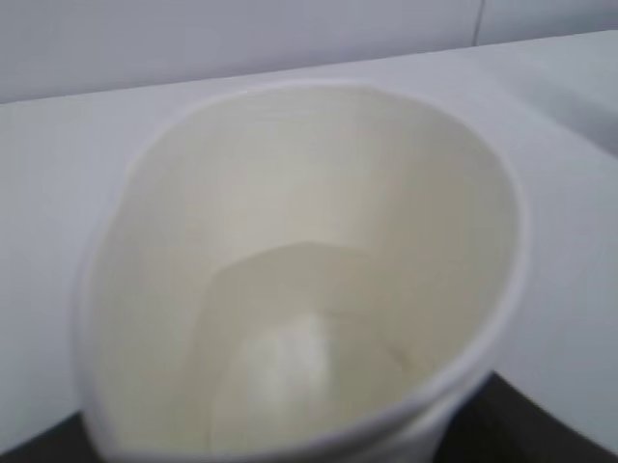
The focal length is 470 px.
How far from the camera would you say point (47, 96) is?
12.0 in
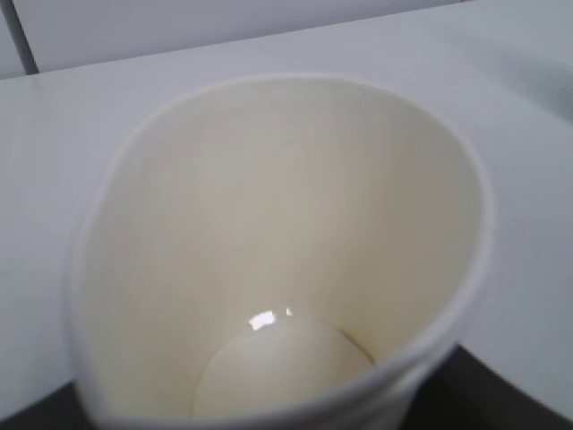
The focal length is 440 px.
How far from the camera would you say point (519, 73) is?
11.4 in
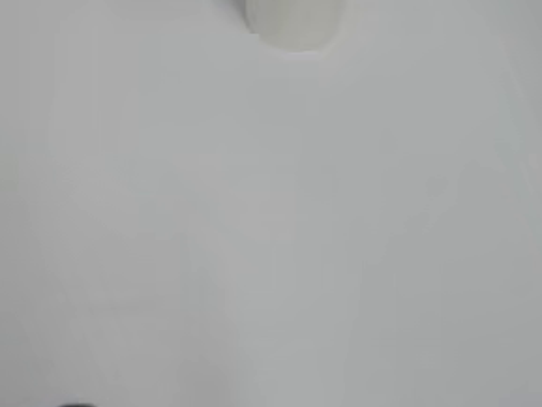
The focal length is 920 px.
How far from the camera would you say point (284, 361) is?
15.2 in
